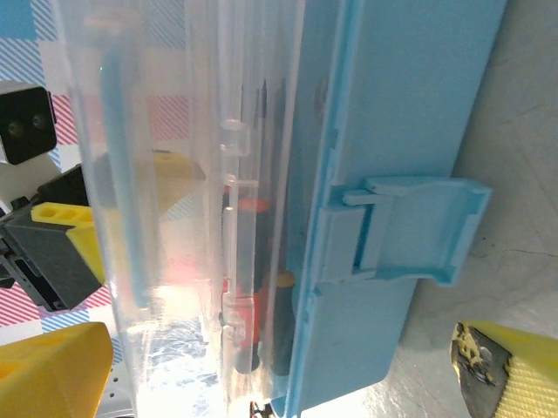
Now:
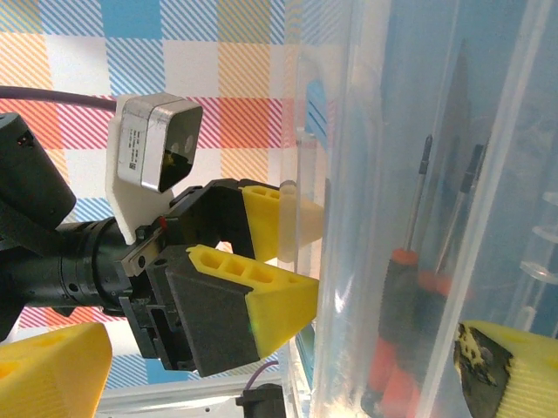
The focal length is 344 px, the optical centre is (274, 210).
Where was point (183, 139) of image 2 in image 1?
moved
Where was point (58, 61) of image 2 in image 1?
out of view
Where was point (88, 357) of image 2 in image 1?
on the gripper
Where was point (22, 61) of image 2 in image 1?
out of view
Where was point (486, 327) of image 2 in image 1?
on the gripper
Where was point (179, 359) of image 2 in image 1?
moved
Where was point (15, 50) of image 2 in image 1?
out of view
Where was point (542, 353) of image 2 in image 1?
on the gripper
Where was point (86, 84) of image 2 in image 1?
out of view
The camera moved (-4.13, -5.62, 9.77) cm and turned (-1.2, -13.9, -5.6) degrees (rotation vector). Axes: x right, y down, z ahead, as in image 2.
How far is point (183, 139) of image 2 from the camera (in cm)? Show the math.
Same point in image 1: it moved, so can't triangulate
Estimated depth: about 18.0 cm
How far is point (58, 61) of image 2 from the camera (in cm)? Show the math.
Same point in image 1: out of view, so can't triangulate
Estimated depth: about 52.9 cm
